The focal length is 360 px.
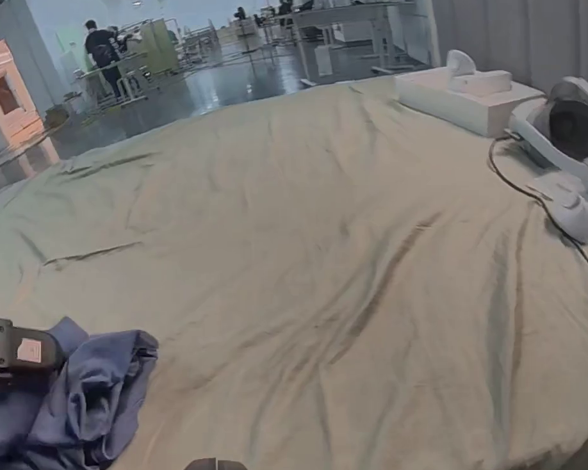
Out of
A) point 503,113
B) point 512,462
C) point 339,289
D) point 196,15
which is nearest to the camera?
point 512,462

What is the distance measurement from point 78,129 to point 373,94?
536.8cm

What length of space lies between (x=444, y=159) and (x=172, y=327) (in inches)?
19.10

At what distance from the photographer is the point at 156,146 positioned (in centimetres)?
90.3

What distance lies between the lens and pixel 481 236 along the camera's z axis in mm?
398

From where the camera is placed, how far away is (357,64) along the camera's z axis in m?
4.097

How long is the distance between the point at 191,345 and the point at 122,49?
6.849 metres

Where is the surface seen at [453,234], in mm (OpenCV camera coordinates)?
(186, -8, 408)

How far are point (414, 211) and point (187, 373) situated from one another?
331 mm

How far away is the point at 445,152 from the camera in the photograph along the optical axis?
594mm

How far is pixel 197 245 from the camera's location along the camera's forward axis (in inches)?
18.24

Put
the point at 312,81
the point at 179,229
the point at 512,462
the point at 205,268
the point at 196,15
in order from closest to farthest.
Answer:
the point at 512,462, the point at 205,268, the point at 179,229, the point at 312,81, the point at 196,15

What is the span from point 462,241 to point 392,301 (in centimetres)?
12.9

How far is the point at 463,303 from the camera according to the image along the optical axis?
0.320 m

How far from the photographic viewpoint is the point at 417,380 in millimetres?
261

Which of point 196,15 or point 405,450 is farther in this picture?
point 196,15

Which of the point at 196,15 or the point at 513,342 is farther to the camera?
the point at 196,15

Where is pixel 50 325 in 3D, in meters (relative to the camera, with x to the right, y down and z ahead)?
(-0.302, 0.104, 0.374)

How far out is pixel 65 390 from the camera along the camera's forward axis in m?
0.230

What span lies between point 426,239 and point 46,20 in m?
7.938

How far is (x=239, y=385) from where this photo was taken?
27.7 cm

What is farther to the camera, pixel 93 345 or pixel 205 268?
pixel 205 268

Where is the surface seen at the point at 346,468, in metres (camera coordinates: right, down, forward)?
(0.042, 0.151, 0.210)
